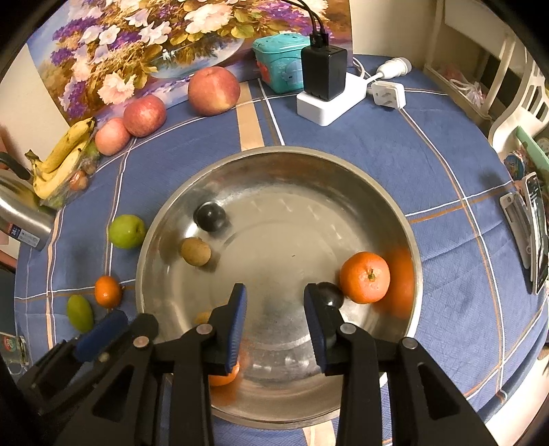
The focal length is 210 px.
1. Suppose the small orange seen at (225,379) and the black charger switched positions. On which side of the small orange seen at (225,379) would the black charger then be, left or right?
left
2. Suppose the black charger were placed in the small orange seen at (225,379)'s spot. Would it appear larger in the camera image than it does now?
yes
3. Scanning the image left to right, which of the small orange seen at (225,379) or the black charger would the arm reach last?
the black charger
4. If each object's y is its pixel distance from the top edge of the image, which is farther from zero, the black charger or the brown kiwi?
the brown kiwi
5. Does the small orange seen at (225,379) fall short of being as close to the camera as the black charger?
no
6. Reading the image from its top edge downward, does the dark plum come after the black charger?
yes
